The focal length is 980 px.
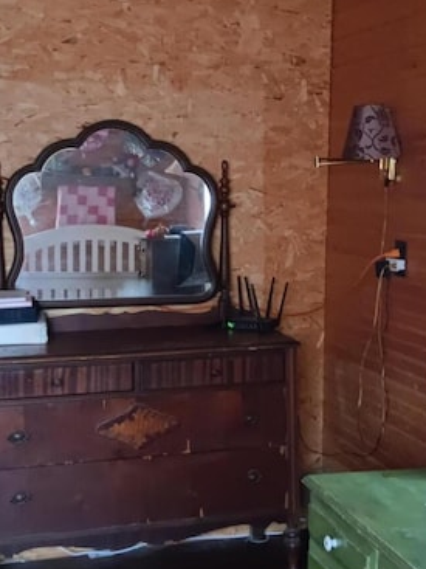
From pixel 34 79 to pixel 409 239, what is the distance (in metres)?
1.53

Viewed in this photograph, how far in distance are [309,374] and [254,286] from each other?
1.46 ft

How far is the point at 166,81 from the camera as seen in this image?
12.6ft

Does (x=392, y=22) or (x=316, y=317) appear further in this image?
(x=316, y=317)

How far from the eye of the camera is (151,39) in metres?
3.80

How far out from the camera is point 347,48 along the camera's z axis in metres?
3.81

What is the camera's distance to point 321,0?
394 cm

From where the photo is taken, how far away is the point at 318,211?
4055 mm

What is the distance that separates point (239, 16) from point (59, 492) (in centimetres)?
195

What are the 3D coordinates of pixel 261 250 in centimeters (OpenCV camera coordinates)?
(20, -14, 401)

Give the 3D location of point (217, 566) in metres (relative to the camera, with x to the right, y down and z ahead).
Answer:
(0.02, 1.05, 3.71)

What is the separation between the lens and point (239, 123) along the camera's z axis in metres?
3.93

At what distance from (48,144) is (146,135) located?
38 centimetres

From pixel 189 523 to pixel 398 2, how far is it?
1.96 metres

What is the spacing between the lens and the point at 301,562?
3.68 meters

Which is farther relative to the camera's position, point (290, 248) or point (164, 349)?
point (290, 248)

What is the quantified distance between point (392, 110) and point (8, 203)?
146 centimetres

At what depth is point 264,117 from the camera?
3.96 metres

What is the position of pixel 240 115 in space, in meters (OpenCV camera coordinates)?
(0.11, -0.68, 3.93)

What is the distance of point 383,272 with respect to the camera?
3.45 meters
